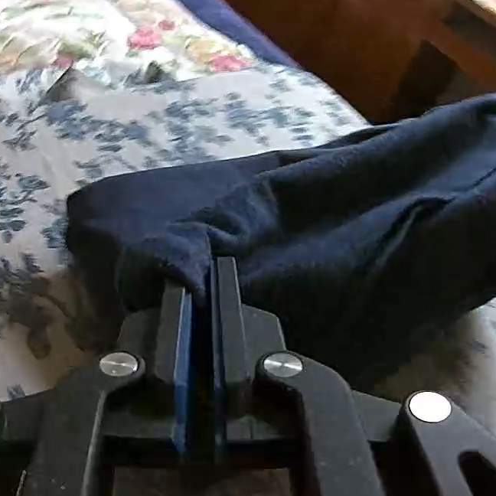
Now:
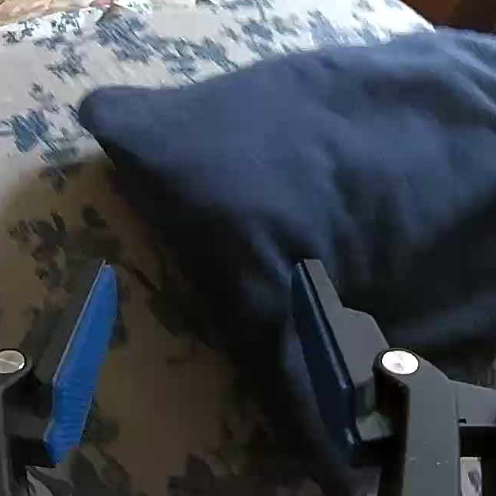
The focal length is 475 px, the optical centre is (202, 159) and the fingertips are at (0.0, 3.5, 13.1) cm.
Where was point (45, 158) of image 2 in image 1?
out of view
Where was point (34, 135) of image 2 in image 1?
out of view
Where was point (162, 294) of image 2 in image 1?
[77, 320]
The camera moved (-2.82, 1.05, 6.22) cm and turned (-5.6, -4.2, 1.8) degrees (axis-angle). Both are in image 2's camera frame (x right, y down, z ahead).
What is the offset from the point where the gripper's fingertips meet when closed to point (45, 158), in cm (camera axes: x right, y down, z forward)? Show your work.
In image 1: out of view, so can't triangulate
Depth by eye ~ 19.3 cm
Right of the camera ~ -6.6 cm
Down from the camera ~ 0.0 cm
From the fingertips = (right, down, depth) - fingertips = (-6.6, 0.0, 19.3) - (0.0, 3.5, 13.1) = (-6.6, -3.5, 6.2) cm
Would closing now pinch that exact spot? no
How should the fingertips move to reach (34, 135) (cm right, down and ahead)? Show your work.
In image 1: out of view, so can't triangulate
Depth by eye ~ 19.9 cm
Right of the camera ~ -7.4 cm
Down from the camera ~ -1.0 cm
From the fingertips = (right, down, depth) - fingertips = (-7.4, -1.0, 19.9) - (0.0, 3.5, 13.1) = (-7.4, -4.5, 6.8) cm
Would closing now pinch that exact spot? no
